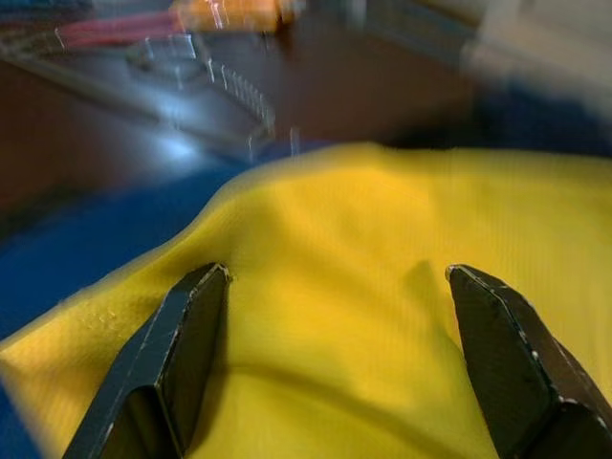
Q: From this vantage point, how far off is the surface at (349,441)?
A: 3.4 in.
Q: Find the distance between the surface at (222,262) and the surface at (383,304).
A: 1.8 in.
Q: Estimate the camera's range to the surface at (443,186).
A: 5.6 in.
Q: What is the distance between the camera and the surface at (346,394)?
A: 3.6 in.
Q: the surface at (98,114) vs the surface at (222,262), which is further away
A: The surface at (98,114).
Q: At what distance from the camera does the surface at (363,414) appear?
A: 3.6 in.
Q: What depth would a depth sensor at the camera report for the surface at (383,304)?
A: 4.3 in.
